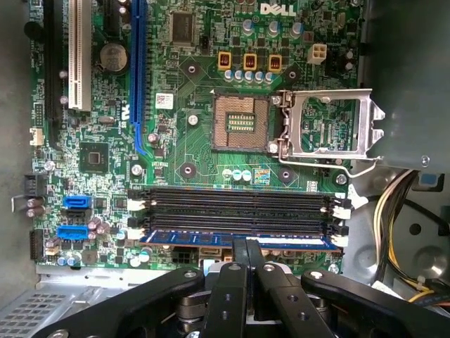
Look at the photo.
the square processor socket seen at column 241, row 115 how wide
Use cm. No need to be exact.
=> From the image, the width of the square processor socket seen at column 241, row 115 is estimated at 4 centimeters.
